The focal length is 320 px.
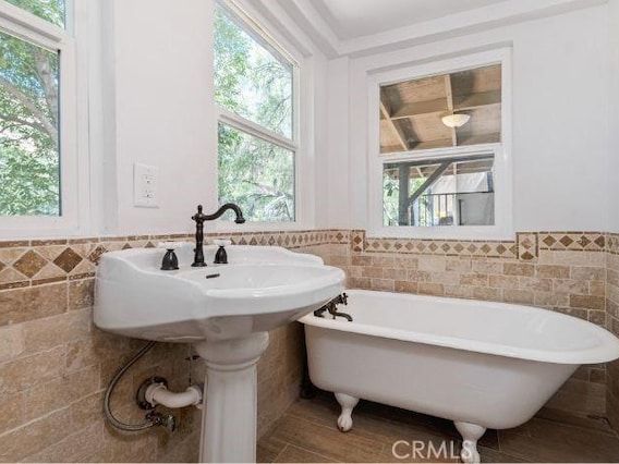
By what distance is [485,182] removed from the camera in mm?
2208

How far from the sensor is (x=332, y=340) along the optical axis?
173cm

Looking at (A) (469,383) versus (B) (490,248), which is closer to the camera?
(A) (469,383)

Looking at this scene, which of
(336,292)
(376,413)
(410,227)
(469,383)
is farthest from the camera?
(410,227)

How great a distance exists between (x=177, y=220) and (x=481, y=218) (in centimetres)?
195

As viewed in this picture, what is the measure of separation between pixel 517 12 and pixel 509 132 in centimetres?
69

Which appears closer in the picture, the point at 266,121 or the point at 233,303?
the point at 233,303

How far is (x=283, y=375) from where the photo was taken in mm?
1913

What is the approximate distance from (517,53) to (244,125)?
1785 mm

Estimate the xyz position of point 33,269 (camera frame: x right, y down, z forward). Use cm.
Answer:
(-73, 10, 86)

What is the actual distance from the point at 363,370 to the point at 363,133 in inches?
67.4

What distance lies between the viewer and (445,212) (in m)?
2.31

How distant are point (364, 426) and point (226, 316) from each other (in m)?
1.41

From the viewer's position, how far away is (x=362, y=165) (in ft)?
8.21

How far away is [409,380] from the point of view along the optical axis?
1.57 m

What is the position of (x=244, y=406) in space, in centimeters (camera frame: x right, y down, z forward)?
(-21, 56, 104)

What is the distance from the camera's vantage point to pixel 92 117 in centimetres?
105

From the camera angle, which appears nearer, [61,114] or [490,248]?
[61,114]

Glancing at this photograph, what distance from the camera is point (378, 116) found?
2510 millimetres

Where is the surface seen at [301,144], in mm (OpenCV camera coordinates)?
(-57, -625, 2292)

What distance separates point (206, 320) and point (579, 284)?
2158 millimetres

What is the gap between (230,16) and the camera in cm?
169

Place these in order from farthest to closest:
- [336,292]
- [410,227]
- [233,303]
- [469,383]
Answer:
[410,227], [469,383], [336,292], [233,303]
